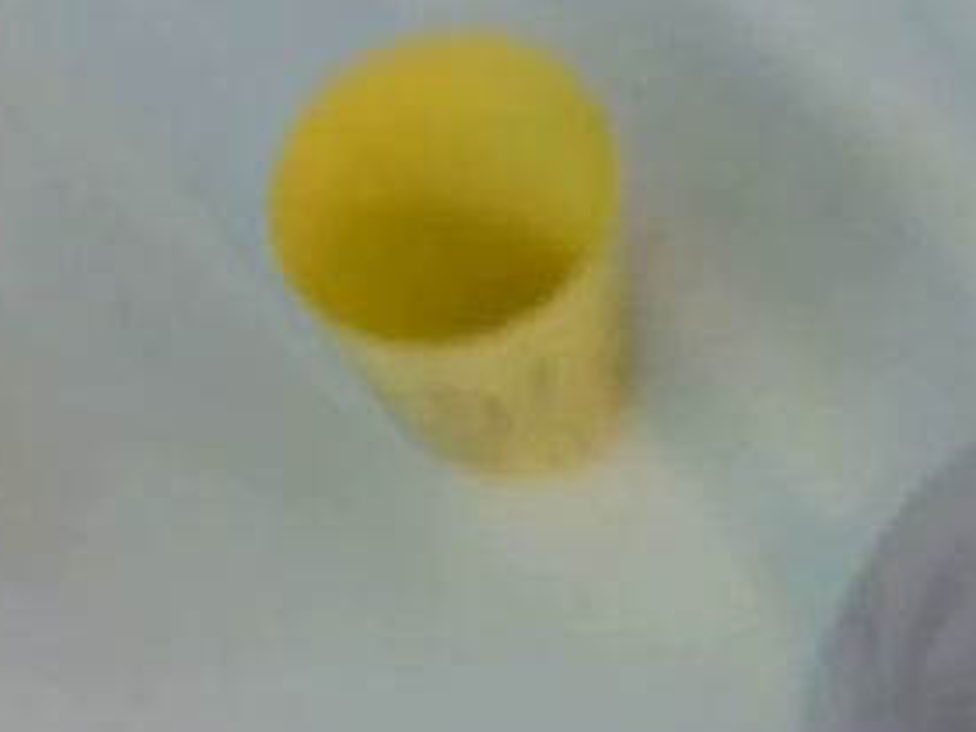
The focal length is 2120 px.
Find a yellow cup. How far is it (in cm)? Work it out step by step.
Pixel: (446, 190)
Edges: (435, 38), (460, 461)
Span in the image = sqrt((460 - 435)**2 + (461 - 38)**2) = 424 px
True span ~ 9.8 cm
Distance from the camera = focal length * true span / span in the image = 2120 * 9.8 / 424 = 49.0 cm
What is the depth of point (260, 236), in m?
0.565
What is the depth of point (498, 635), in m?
0.509
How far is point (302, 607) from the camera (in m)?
0.516
